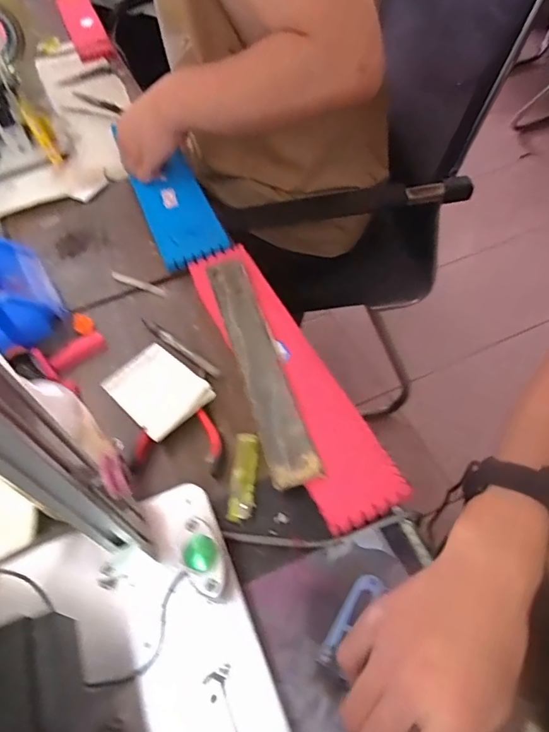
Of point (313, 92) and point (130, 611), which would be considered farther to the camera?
point (313, 92)

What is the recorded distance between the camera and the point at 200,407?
0.47 meters

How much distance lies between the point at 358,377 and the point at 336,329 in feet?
0.52

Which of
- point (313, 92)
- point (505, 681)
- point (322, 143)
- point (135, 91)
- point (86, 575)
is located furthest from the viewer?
point (135, 91)

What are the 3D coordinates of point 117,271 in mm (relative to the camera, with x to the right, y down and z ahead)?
(-191, -115, 606)

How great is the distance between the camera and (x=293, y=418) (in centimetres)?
46.2

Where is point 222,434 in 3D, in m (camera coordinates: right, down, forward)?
(-0.049, 0.064, 0.469)

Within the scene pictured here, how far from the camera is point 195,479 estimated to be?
0.45 metres

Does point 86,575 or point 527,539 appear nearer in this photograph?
point 527,539

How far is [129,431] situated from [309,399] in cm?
17.2

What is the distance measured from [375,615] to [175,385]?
0.28 metres

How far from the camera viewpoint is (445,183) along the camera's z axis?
0.71 meters

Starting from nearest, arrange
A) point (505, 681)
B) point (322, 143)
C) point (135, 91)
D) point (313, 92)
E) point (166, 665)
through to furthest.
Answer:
point (505, 681)
point (166, 665)
point (313, 92)
point (322, 143)
point (135, 91)

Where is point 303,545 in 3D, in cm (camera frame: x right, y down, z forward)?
(2.3, 14.2, 39.4)

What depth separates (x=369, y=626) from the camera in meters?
0.30

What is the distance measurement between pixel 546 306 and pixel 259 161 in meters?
1.24

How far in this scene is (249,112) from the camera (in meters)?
0.56

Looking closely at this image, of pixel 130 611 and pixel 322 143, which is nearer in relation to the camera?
pixel 130 611

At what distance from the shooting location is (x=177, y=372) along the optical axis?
49.8 cm

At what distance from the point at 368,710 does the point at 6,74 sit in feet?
2.59

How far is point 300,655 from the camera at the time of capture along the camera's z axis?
354 mm

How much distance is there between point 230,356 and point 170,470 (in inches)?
5.08

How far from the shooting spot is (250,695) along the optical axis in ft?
1.08
